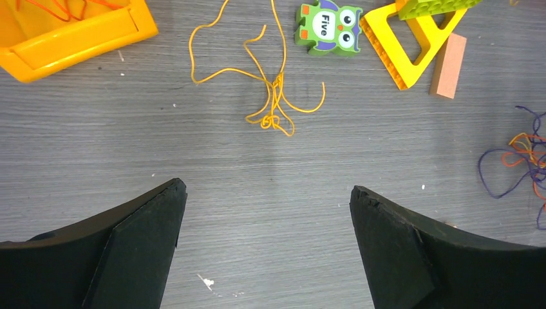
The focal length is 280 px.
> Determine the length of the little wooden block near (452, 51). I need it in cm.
Approximately 7.6cm.
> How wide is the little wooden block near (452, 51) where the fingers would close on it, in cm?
Approximately 3.0cm.
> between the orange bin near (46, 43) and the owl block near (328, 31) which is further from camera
The owl block.
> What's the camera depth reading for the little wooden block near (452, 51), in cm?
Approximately 32.8cm.
